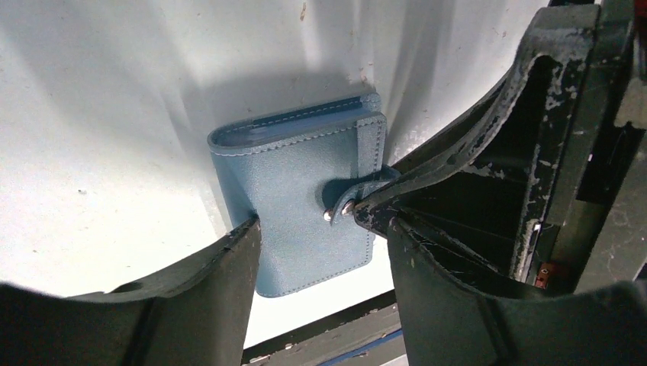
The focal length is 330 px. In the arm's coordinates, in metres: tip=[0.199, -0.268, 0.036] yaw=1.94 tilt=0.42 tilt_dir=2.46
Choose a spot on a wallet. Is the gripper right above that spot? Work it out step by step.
Wallet: pixel (297, 158)
Where the gripper would land: (312, 207)
Error right in the picture ≈ -0.006 m
Error up in the picture ≈ 0.029 m
Picture right, in the arm's axes = (cos(yaw), sin(yaw)) = (cos(1.94), sin(1.94)) = (-0.361, 0.933)
Picture up, in the arm's axes = (-sin(yaw), cos(yaw)) = (-0.933, -0.361)
Move = error right × picture right + error up × picture up = -0.006 × (-0.361, 0.933) + 0.029 × (-0.933, -0.361) = (-0.025, -0.016) m
New position = tip + move = (0.199, -0.268) + (-0.025, -0.016) = (0.174, -0.284) m
Length of the move = √((-0.025)² + (-0.016)²) = 0.030 m
Lined up (within 0.02 m)? 0.030 ≥ 0.02, so no
